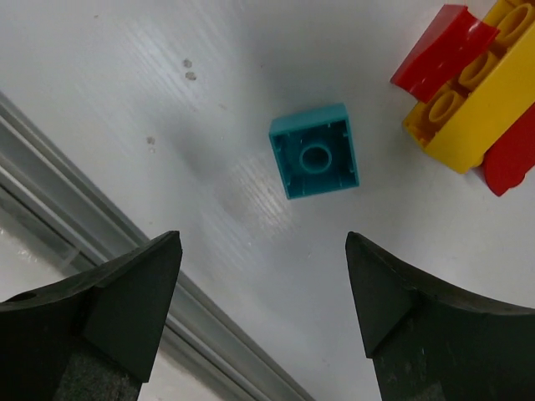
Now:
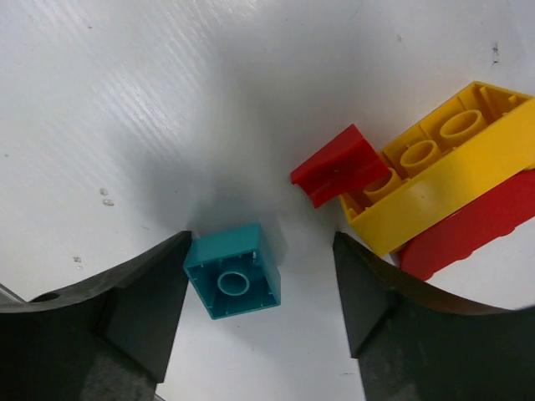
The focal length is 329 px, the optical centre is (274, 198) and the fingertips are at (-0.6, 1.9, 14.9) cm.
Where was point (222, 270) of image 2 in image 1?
[306, 144]
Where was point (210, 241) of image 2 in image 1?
[293, 117]
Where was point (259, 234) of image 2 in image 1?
[346, 113]
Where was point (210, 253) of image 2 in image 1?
[296, 124]
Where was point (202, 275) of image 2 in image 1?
[284, 148]
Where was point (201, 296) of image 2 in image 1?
[281, 171]
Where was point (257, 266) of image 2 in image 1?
[345, 138]
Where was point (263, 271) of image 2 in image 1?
[350, 144]
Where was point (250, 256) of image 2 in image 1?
[340, 126]
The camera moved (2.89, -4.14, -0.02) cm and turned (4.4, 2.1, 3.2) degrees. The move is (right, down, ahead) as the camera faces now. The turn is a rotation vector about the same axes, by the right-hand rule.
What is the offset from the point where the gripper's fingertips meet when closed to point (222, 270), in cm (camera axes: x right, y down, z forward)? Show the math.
Match in image 1: (306, 144)
Lens distortion: small
With the camera's turn undone = (306, 144) rotated by (-4.4, -2.1, -3.2) degrees = (291, 168)
Disparity in y = 168 − 270 = -102 px
Pixels from centre = 168 − 198 = -30 px
Depth = (focal length × move down − pixels from centre × move ahead) / disparity = (329 × (-4.14) − (-30) × (-0.02)) / (-102) = (-1362.06 − 0.6) / (-102) = -1362.66 / (-102) = 13.4 cm
Right of the camera = (x − centre x) × depth / focal length = (222 − 274) × 13.4 / 329 = -2.1 cm
Down from the camera = (y − centre y) × depth / focal length = (270 − 198) × 13.4 / 329 = 2.9 cm
Offset = (right, down, depth) − fingertips = (-2.1, 2.9, 13.4) − (-0.6, 1.9, 14.9) = (-1.5, 1.0, -1.5) cm
Between the fingers? yes
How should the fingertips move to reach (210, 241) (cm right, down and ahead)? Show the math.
Match in image 1: (293, 117)
Lens distortion: small
With the camera's turn undone = (293, 117) rotated by (-4.4, -2.1, -3.2) degrees = (277, 143)
Disparity in y = 143 − 241 = -98 px
Pixels from centre = 143 − 198 = -55 px
Depth = (focal length × move down − pixels from centre × move ahead) / disparity = (329 × (-4.14) − (-55) × (-0.02)) / (-98) = (-1362.06 − 1.1) / (-98) = -1363.16 / (-98) = 13.9 cm
Right of the camera = (x − centre x) × depth / focal length = (210 − 274) × 13.9 / 329 = -2.7 cm
Down from the camera = (y − centre y) × depth / focal length = (241 − 198) × 13.9 / 329 = 1.8 cm
Offset = (right, down, depth) − fingertips = (-2.7, 1.8, 13.9) − (-0.6, 1.9, 14.9) = (-2.1, -0.1, -1.0) cm
Between the fingers? maybe
